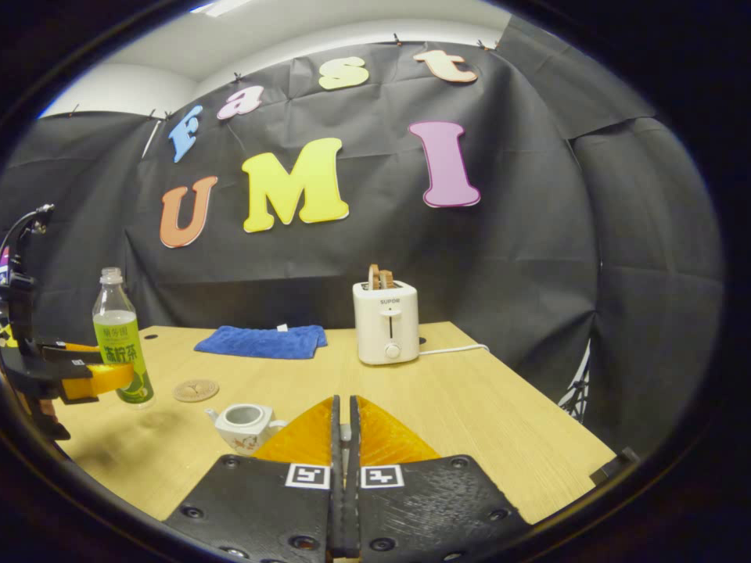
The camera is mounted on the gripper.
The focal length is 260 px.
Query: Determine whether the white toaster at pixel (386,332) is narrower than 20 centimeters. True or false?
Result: True.
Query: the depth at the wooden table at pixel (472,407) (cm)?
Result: 30.8 centimeters.
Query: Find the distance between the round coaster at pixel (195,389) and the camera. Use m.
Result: 0.400 meters.
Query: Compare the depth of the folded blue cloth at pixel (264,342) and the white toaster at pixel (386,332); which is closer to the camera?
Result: The white toaster.
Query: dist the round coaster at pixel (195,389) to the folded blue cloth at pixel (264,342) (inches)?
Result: 10.7 inches.
